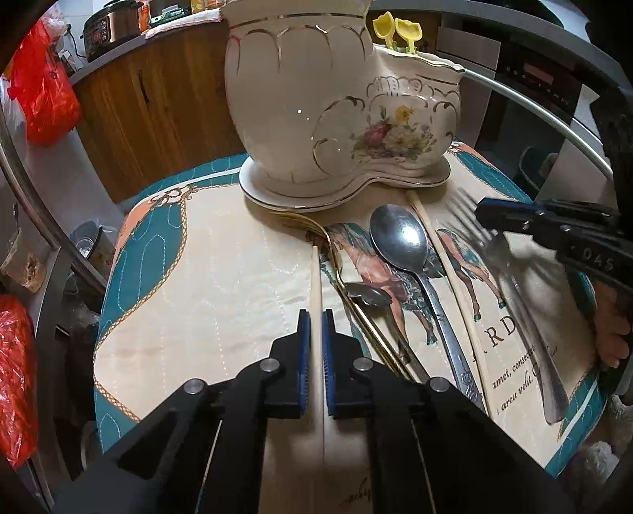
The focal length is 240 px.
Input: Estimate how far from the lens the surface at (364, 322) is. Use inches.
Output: 4.9 inches.
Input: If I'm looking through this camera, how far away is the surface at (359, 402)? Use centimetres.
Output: 6.5 centimetres.
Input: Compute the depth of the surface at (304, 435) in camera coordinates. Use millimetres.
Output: 93 millimetres.
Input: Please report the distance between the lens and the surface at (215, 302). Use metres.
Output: 0.136 metres.
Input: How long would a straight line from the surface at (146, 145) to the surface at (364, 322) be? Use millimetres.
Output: 1089 millimetres.
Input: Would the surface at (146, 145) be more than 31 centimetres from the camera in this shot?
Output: Yes.
